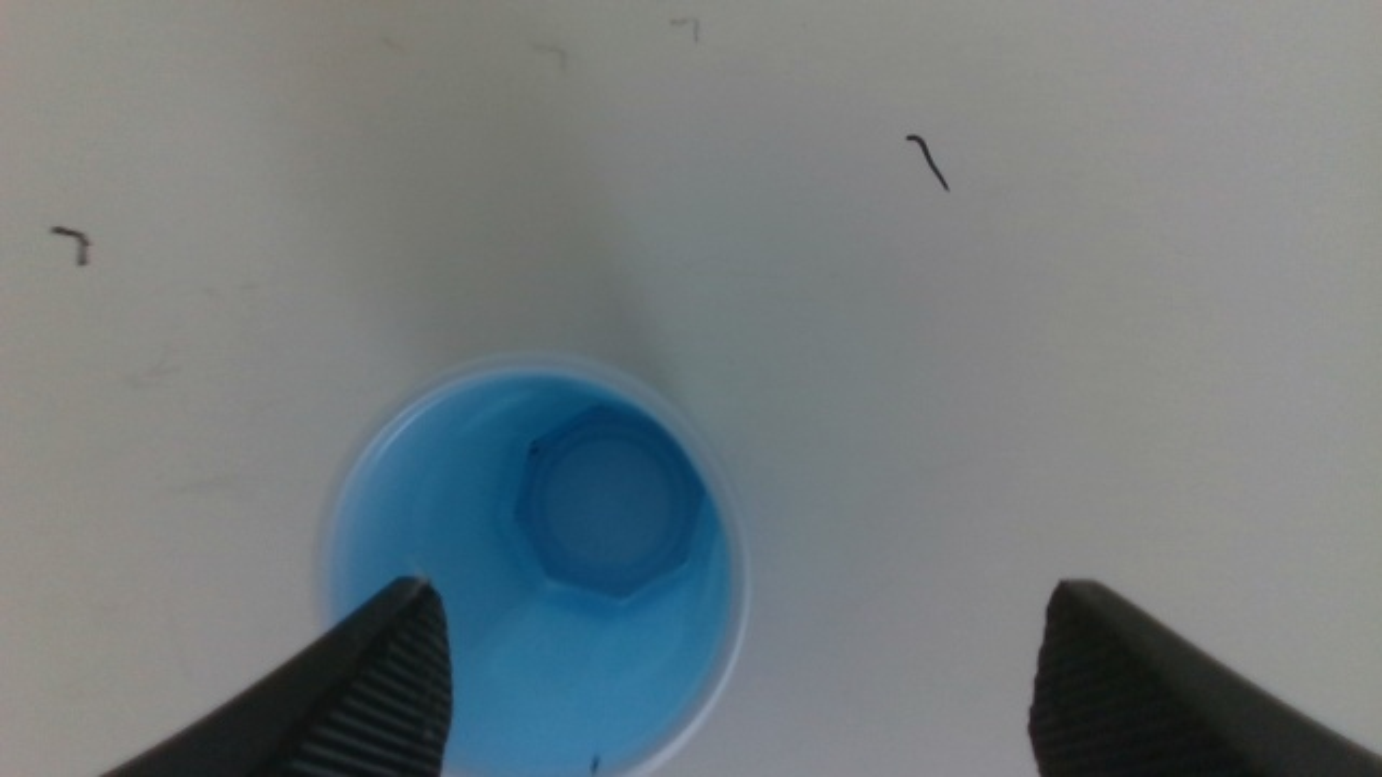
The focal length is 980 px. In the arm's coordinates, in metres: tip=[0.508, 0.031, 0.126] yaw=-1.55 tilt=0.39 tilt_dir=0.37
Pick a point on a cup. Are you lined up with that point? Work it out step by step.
Cup: pixel (540, 555)
Where the gripper would land: (787, 522)
Offset right in the image ≈ -0.061 m
Offset up in the image ≈ -0.009 m
Image right, in the arm's axes = (cos(yaw), sin(yaw)) = (cos(-1.55), sin(-1.55)) = (0.021, -1.000)
Image up, in the arm's axes = (-sin(yaw), cos(yaw)) = (1.000, 0.021)
Move = offset right × image right + offset up × image up = -0.061 × (0.021, -1.000) + (-0.009) × (1.000, 0.021) = (-0.010, 0.061) m
Target = tip + move = (0.508, 0.031) + (-0.010, 0.061) = (0.498, 0.092) m
Length of the move = √((-0.010)² + 0.061²) = 0.062 m
Lined up (within 0.02 m)? 0.062 ≥ 0.02, so no
